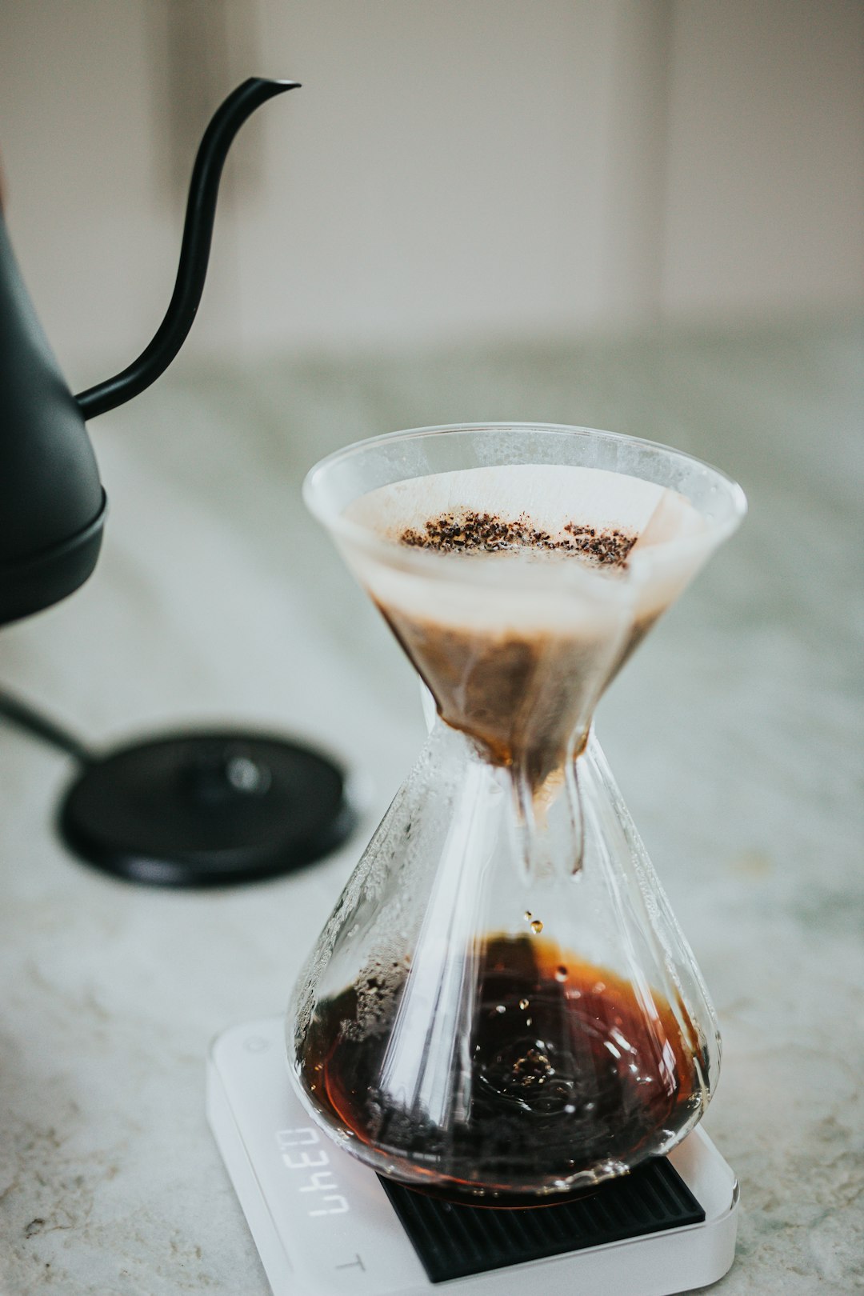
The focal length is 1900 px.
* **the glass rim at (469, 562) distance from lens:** 56.9 centimetres
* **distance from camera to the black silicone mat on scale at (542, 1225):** 57.2 centimetres
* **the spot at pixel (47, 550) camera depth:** 56.5 centimetres
